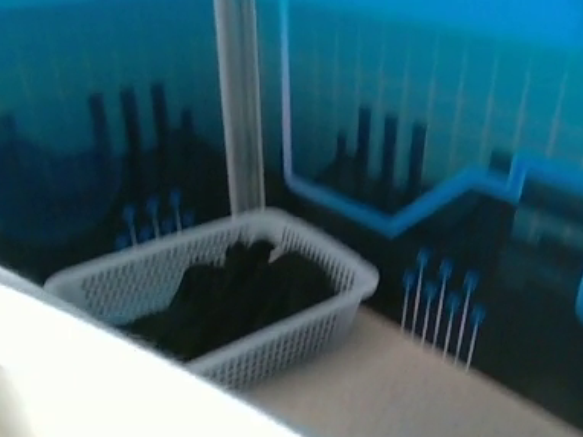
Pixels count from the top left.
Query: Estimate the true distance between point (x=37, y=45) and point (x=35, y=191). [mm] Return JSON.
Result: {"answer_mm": 173}
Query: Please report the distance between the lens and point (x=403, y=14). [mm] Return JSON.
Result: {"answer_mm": 665}
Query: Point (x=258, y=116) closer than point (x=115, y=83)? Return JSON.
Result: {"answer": false}
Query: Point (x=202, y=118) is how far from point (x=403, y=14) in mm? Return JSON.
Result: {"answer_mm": 350}
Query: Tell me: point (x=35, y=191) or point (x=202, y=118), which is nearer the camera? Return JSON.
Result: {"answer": "point (x=35, y=191)"}
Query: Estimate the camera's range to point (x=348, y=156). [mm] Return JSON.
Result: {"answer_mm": 795}
